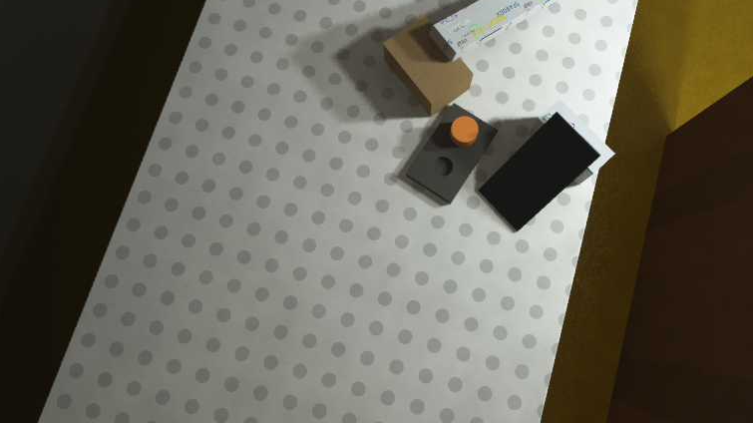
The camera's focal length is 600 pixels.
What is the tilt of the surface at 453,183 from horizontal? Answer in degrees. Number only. 0
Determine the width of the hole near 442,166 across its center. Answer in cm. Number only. 2.4
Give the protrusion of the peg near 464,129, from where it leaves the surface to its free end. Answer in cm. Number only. 2.0
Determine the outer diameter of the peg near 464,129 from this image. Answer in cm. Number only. 3.2
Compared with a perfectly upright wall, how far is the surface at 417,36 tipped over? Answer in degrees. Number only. 90
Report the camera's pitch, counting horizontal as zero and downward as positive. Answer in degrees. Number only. 80
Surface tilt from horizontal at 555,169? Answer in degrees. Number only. 34
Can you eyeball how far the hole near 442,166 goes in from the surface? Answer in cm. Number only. 0.6
